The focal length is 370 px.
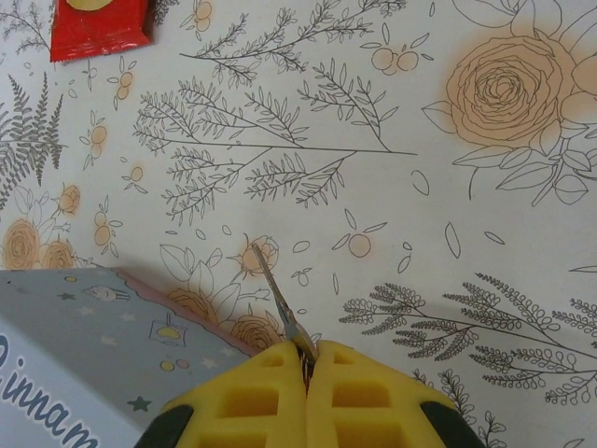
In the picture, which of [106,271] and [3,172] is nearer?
[106,271]

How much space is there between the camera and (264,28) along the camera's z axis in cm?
17.5

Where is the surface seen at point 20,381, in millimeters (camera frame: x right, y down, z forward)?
(-84, 47, 108)

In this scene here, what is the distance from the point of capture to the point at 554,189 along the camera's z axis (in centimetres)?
12.1

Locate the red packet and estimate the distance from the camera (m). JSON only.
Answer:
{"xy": [98, 23], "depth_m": 0.211}

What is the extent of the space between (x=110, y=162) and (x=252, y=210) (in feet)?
0.337

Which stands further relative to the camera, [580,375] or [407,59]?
[407,59]

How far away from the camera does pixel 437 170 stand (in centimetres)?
13.7

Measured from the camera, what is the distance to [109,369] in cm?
10.8

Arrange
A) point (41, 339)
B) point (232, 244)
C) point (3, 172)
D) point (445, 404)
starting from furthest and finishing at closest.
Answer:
point (3, 172) → point (232, 244) → point (41, 339) → point (445, 404)

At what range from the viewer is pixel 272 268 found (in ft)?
0.532

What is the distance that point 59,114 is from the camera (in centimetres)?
23.6

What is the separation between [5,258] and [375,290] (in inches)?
10.01

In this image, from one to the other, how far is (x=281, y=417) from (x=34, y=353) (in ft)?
0.287

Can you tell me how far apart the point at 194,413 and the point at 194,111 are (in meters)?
0.160

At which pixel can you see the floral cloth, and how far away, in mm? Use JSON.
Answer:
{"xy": [485, 233], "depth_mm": 128}

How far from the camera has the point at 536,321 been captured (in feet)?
0.394

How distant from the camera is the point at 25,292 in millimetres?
130

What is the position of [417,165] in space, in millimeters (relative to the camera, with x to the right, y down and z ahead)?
(45, -22, 140)
